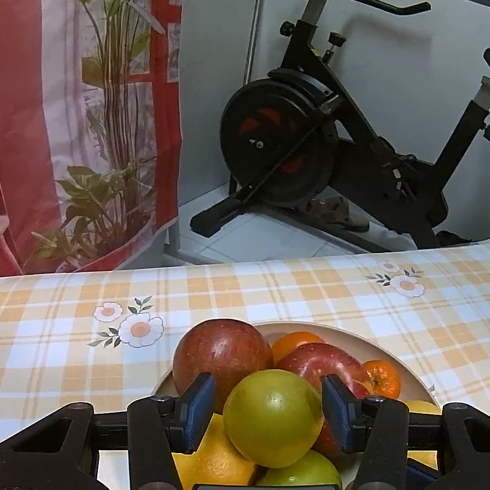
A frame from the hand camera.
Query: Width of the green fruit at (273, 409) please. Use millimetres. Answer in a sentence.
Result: The real-world width of the green fruit at (273, 409) is close to 44 mm.
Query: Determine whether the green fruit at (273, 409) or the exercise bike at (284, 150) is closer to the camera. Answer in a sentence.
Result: Between the green fruit at (273, 409) and the exercise bike at (284, 150), the lens is nearest to the green fruit.
